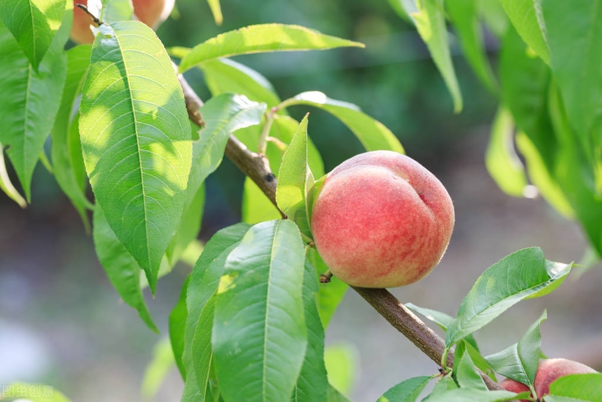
camera range to the sunlit leaf at 135,139: 16.5 inches
range to the ripe peach at 382,220: 17.7 inches
the point at 428,247 distance from viewpoint: 18.2 inches
Distance (the point at 529,23, the brown branch at 371,296): 6.2 inches
the point at 167,178 range from camera: 16.3 inches
distance the sunlit leaf at 135,139 to the ripe peach at 382,220: 4.8 inches
depth of the brown branch at 371,296: 18.2 inches
